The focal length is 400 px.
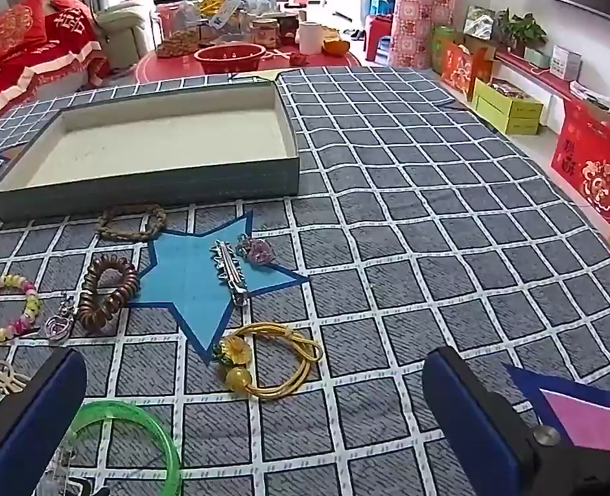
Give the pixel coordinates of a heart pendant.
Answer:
[59,324]

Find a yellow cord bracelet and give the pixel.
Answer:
(273,359)

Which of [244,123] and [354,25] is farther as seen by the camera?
[354,25]

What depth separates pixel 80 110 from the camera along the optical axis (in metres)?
0.439

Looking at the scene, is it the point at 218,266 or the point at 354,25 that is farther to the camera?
the point at 354,25

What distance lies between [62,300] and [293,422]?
0.176 meters

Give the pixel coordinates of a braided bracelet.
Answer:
(132, 223)

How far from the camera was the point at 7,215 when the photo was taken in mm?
297

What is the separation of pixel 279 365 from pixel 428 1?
9.053 ft

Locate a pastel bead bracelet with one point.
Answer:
[0, 308]

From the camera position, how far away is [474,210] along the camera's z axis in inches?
12.87

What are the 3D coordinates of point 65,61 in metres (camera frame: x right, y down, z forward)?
(-1.188, -0.956, 1.597)

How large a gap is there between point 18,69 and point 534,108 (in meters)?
2.451

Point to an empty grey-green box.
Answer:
(147,184)

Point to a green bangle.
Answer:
(121, 470)

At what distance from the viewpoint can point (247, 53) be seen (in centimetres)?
98.0

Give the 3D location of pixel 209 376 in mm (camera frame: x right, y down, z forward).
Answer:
(-50, 71, 205)

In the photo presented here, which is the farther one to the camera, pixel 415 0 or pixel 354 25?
pixel 354 25

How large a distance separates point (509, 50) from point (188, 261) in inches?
100.42

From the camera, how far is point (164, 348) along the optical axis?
21.7 cm

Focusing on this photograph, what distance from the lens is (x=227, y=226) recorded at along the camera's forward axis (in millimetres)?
303

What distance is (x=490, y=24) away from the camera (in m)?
2.159

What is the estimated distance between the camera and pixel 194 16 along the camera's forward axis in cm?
131.3
